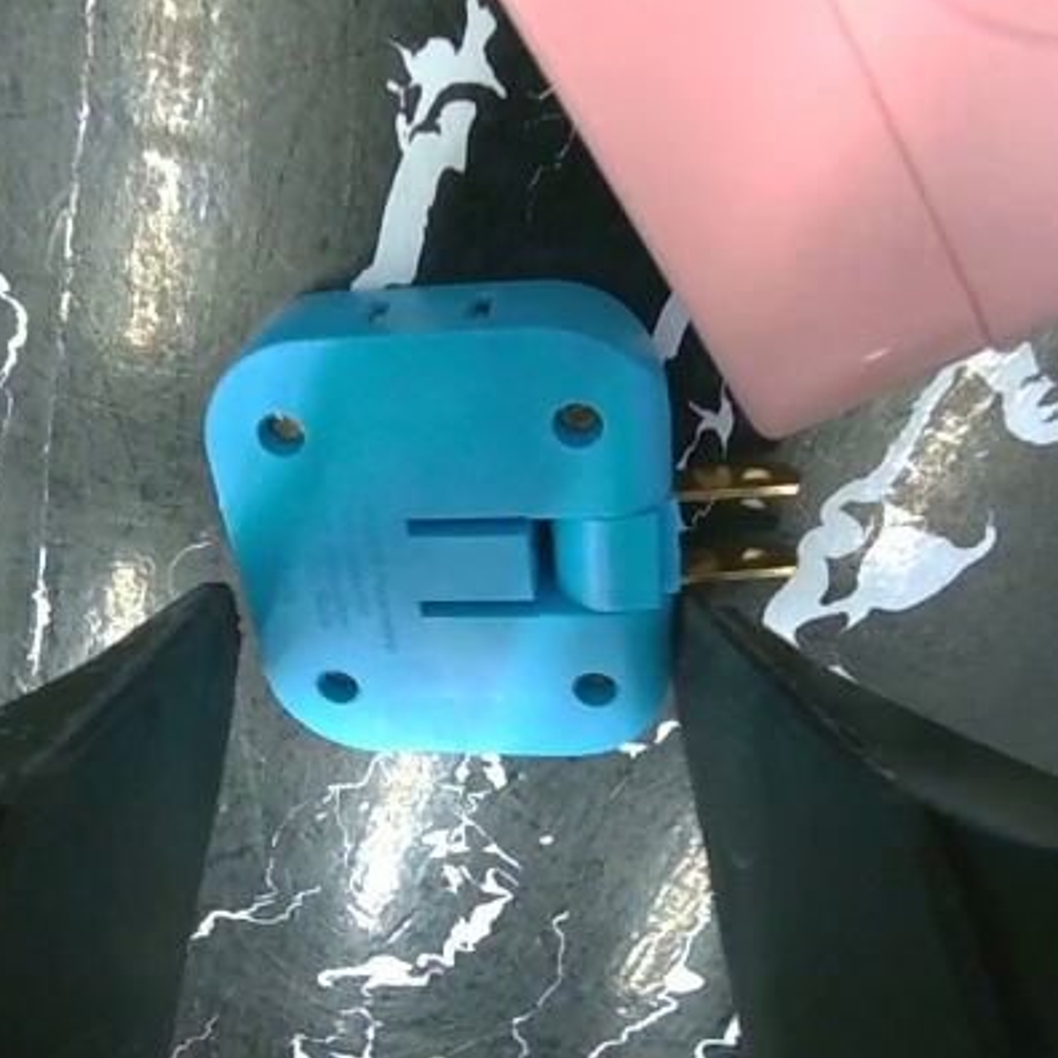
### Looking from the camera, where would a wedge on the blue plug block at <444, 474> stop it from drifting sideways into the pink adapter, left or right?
right

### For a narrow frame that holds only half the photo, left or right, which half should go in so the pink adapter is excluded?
left

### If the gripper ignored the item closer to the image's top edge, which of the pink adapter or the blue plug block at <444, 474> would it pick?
the blue plug block

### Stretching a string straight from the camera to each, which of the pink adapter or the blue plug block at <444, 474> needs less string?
the pink adapter

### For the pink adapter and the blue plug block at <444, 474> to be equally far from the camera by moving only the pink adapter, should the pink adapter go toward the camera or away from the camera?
away from the camera

